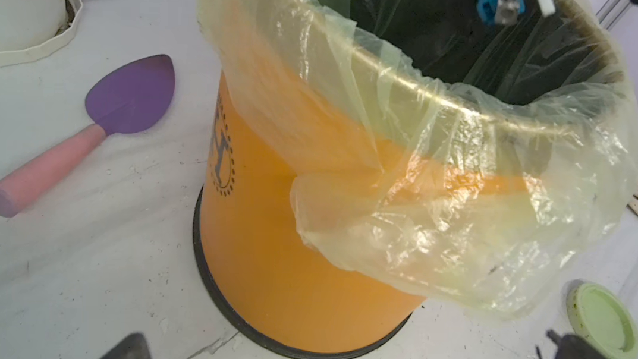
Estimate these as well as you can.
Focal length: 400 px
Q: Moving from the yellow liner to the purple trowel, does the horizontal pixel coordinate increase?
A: No.
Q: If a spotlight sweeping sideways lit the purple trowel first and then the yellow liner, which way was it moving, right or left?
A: Right.
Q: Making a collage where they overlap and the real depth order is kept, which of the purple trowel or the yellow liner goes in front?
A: The yellow liner.
